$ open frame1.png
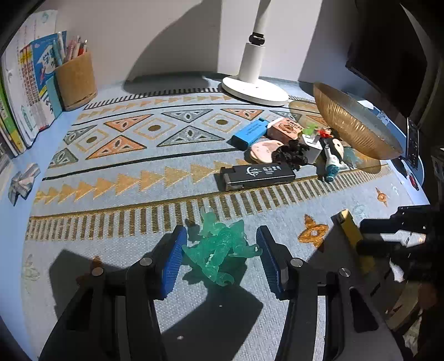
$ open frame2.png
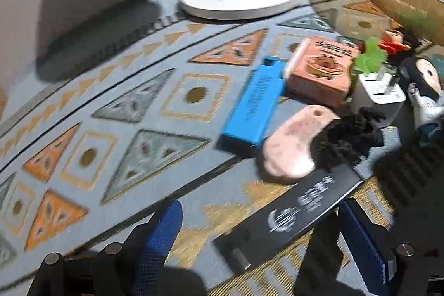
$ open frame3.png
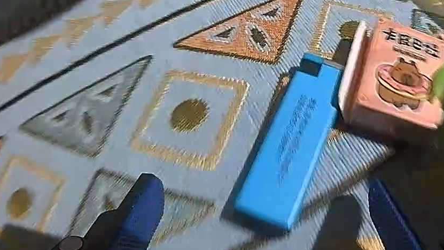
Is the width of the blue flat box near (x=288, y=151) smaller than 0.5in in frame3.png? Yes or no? no
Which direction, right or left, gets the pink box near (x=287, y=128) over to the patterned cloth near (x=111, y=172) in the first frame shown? left
